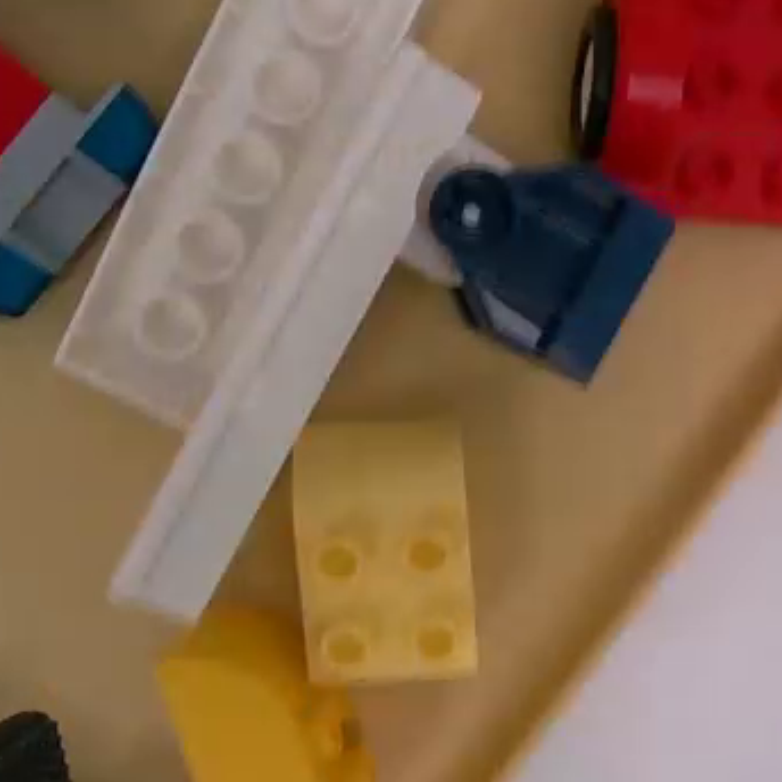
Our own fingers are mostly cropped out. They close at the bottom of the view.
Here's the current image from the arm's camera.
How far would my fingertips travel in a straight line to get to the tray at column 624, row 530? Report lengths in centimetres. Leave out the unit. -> 9.6
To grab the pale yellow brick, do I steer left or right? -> left
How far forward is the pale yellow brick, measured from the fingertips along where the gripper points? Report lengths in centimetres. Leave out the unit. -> 6.8
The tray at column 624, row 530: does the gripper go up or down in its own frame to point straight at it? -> down
